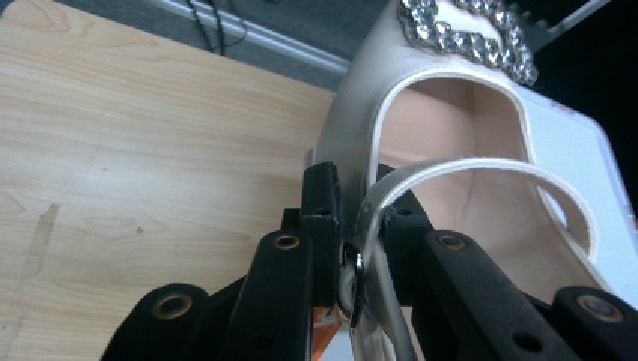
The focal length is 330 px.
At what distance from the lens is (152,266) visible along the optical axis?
0.265 metres

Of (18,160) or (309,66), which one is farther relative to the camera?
(309,66)

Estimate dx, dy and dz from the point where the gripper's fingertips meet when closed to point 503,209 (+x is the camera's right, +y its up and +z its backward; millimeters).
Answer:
(81, -7, -47)

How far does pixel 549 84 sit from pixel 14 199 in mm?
1467

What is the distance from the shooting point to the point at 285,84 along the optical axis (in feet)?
1.269

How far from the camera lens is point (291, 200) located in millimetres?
339

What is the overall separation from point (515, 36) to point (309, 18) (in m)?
1.289

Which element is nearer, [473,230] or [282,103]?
[473,230]

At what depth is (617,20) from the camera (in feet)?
3.317

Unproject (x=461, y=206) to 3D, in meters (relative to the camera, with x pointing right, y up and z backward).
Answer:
(0.071, -0.013, -0.164)

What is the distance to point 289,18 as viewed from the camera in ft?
4.187

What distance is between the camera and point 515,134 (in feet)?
0.551

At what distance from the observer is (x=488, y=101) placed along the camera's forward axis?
0.171 meters

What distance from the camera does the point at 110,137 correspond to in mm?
284

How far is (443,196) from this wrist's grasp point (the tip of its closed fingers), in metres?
0.068

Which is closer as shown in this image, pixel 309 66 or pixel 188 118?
pixel 188 118

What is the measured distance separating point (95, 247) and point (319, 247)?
0.818ft

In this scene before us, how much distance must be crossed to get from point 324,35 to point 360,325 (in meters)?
1.394

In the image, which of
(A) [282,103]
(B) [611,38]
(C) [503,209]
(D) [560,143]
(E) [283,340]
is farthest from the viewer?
(B) [611,38]

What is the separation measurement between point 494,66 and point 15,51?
0.367 meters

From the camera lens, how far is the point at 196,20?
43.38 inches

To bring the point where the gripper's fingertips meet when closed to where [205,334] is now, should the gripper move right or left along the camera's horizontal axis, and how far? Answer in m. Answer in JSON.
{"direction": "left", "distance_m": 0.029}

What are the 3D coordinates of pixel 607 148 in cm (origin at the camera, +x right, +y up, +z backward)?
(27.4, 3.1, -30.9)

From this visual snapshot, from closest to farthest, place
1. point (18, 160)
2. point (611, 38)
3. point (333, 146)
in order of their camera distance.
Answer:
1. point (333, 146)
2. point (18, 160)
3. point (611, 38)

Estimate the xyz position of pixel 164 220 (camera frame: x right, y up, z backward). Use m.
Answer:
(-0.133, -0.034, -0.281)

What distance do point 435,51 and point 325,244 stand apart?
12.8cm

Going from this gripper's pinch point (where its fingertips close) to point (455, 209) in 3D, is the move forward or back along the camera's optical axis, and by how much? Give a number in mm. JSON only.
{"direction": "forward", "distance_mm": 48}
